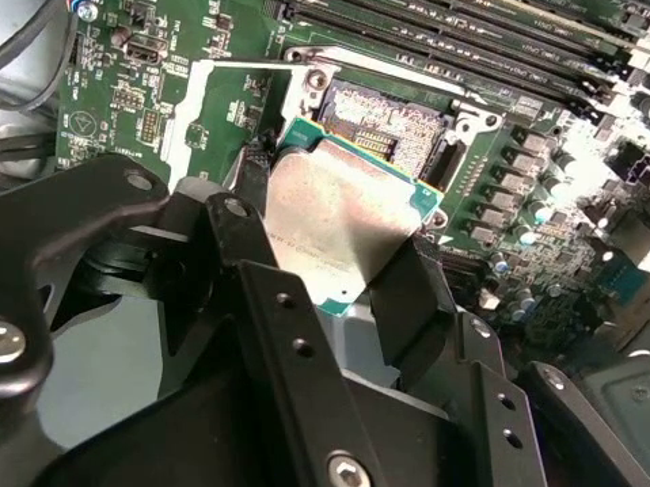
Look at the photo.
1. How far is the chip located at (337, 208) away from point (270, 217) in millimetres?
18mm
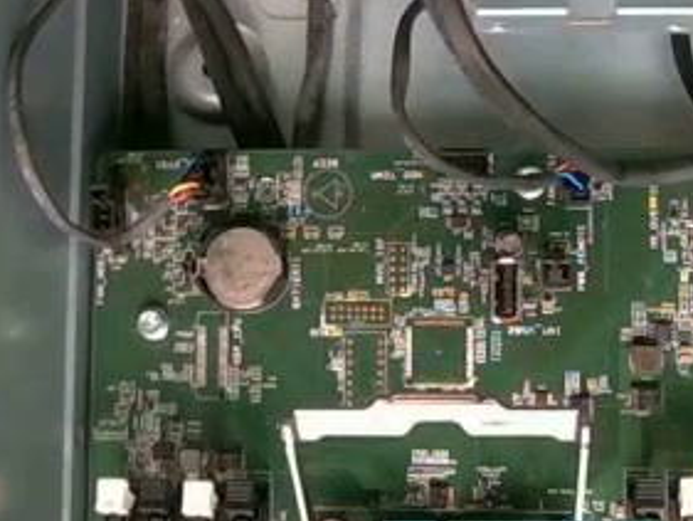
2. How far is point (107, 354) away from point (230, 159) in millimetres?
58mm
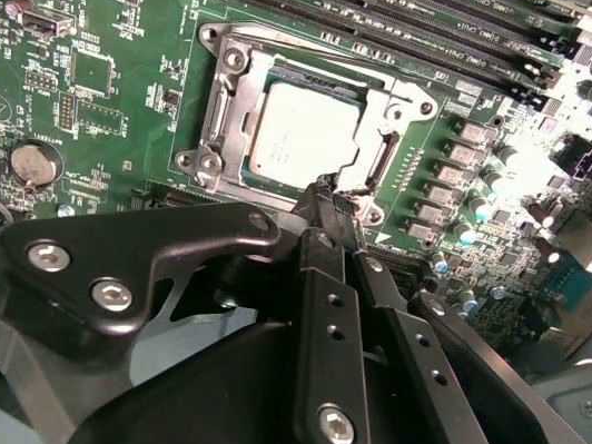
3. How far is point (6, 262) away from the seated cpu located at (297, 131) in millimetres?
136mm
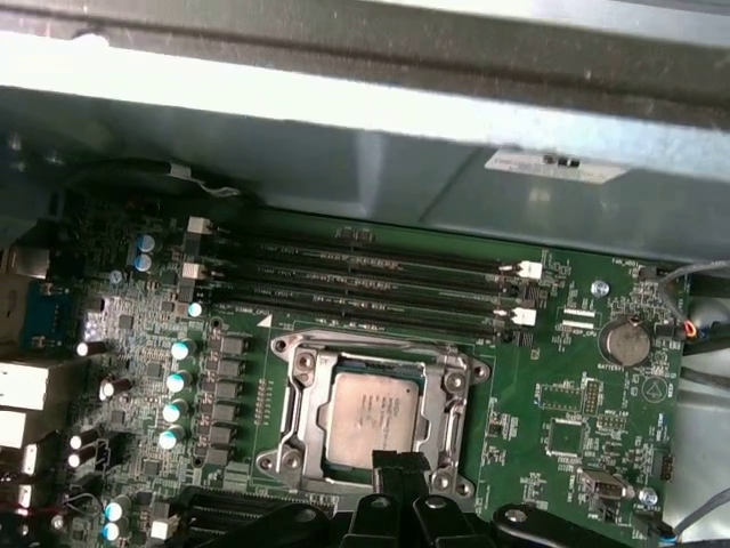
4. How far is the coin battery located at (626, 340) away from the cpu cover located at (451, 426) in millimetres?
91mm
